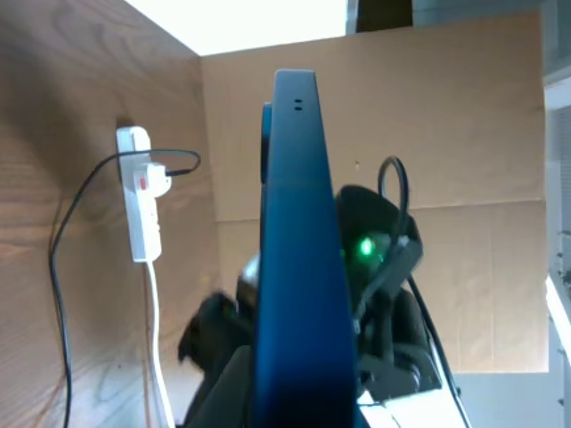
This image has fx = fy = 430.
Say the depth of the spot at pixel column 565, row 184.

2931 millimeters.

How far away from the viewer does the spot at pixel column 399, row 47 sit?

923 millimeters.

Give me the range from the camera to the spot at pixel column 159, row 93.

799 millimeters.

Compute the depth of the spot at pixel column 152, row 29 in camera coordinates.

789 millimeters.

what depth is the spot at pixel column 425, row 80 at

919 millimeters.

